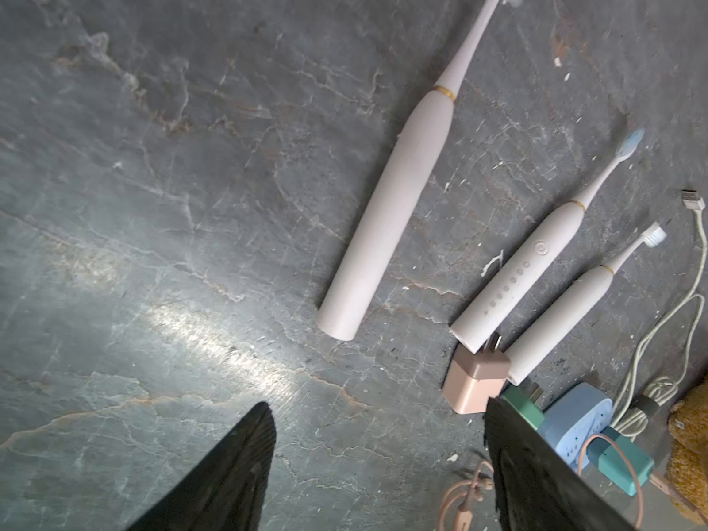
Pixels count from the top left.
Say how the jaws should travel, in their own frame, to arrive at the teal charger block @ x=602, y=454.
right 24.2 centimeters, down 24.4 centimeters, forward 13.5 centimeters
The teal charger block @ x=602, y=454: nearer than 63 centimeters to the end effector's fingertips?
yep
